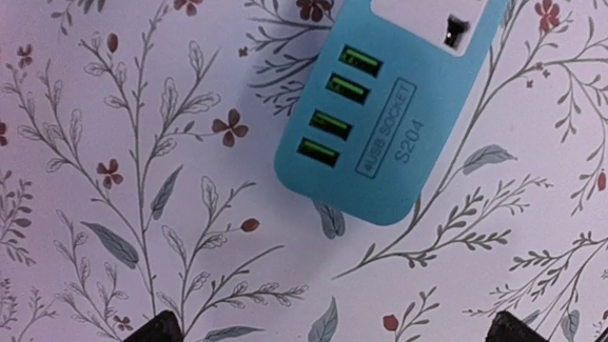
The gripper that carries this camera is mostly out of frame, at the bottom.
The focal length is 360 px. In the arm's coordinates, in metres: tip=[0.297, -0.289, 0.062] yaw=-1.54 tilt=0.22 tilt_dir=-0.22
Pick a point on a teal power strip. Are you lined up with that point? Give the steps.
Teal power strip: at (406, 48)
Spot straight below the gripper: (327, 245)
Error right in the picture ≈ 0.023 m
Error up in the picture ≈ 0.079 m
Picture right, in the arm's axes = (cos(yaw), sin(yaw)) = (cos(-1.54), sin(-1.54)) = (0.031, -1.000)
Picture up, in the arm's axes = (-sin(yaw), cos(yaw)) = (1.000, 0.031)
Move = error right × picture right + error up × picture up = 0.023 × (0.031, -1.000) + 0.079 × (1.000, 0.031) = (0.080, -0.021) m
Target = tip + move = (0.297, -0.289) + (0.080, -0.021) = (0.377, -0.310) m
Distance to move = √(0.080² + (-0.021)²) = 0.083 m
Lined up (within 0.02 m)? 0.083 ≥ 0.02, so no
